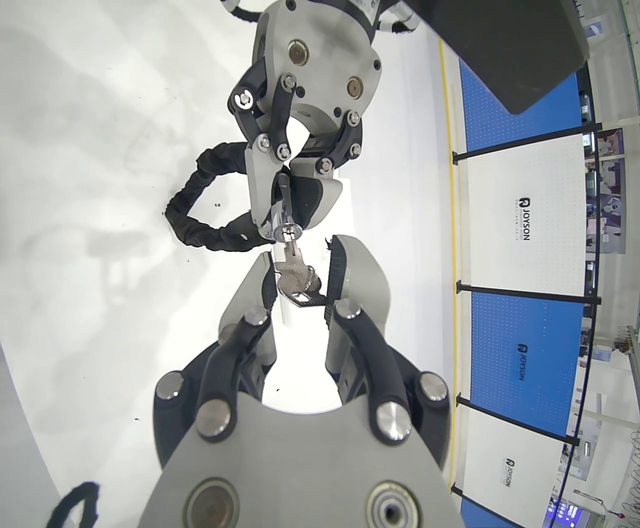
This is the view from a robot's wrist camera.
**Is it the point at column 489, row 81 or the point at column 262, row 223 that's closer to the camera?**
The point at column 489, row 81

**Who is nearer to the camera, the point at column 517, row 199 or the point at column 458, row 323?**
The point at column 517, row 199

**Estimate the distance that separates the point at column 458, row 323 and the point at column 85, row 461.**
3.322 m

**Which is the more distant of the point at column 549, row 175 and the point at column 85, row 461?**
The point at column 549, row 175

